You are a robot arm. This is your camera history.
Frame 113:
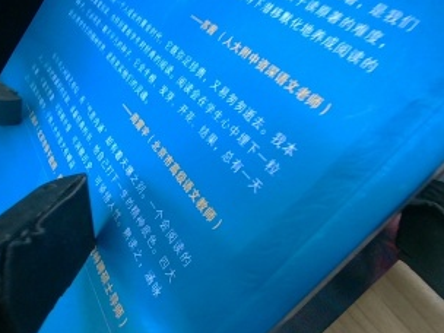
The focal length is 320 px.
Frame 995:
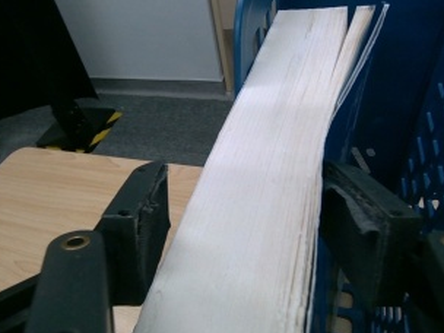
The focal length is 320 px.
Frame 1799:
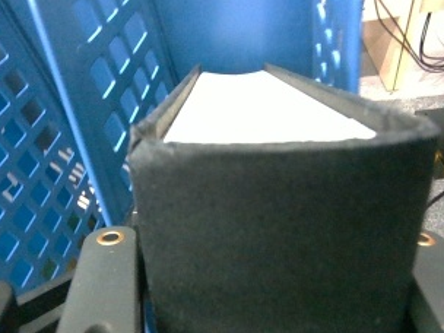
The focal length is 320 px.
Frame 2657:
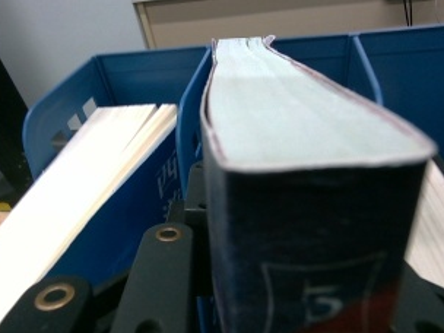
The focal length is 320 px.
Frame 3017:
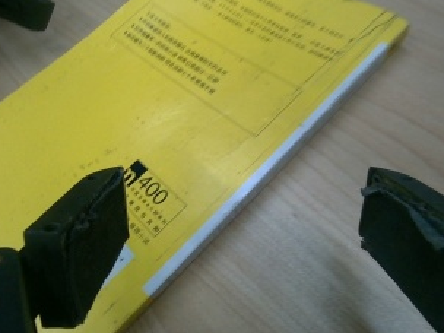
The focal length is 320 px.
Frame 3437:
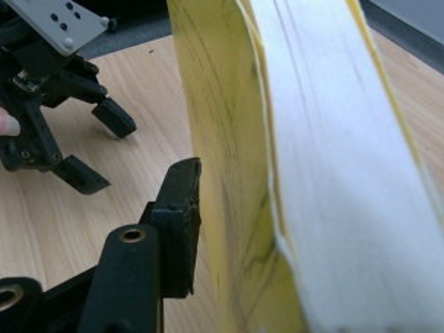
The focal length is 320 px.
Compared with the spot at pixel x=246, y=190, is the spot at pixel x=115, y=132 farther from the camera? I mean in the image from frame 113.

Yes

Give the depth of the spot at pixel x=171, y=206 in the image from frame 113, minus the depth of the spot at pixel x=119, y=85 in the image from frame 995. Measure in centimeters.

-164.8

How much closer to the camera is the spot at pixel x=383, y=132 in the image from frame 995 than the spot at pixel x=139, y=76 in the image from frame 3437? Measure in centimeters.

16.6

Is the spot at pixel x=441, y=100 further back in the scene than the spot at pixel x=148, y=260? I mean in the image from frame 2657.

Yes

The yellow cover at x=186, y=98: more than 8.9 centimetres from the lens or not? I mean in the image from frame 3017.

Yes

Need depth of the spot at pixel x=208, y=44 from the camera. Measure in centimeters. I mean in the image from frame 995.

142.0

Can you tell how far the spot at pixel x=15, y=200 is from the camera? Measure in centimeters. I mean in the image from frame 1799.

17.1

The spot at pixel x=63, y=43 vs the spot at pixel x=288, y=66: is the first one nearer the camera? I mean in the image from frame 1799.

Yes

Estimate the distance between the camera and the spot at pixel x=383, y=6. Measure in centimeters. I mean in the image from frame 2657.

113.4

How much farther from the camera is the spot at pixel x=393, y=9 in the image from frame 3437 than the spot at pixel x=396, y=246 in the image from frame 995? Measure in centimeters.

137.1

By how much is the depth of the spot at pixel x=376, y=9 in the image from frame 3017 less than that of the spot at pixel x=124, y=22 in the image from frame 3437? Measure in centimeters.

132.8

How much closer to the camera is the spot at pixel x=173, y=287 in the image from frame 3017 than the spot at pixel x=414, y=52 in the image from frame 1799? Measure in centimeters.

121.7

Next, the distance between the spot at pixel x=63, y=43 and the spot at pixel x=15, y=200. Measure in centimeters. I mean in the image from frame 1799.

11.5

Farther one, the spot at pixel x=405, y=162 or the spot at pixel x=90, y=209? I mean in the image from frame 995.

spot at pixel x=90, y=209

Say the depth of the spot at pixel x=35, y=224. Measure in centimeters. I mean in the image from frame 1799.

18.5

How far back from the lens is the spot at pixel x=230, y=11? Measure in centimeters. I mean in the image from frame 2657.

122.8

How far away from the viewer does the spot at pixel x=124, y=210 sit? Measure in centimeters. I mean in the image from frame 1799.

11.6

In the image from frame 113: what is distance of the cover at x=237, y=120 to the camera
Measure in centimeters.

7.2

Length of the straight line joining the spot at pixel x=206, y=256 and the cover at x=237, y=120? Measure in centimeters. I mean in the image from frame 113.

3.1

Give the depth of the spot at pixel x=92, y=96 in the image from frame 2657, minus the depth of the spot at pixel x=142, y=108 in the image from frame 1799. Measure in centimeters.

6.8

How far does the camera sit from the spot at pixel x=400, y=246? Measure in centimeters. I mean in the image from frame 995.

6.7

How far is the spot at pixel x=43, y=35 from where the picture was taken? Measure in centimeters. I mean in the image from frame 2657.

138.0

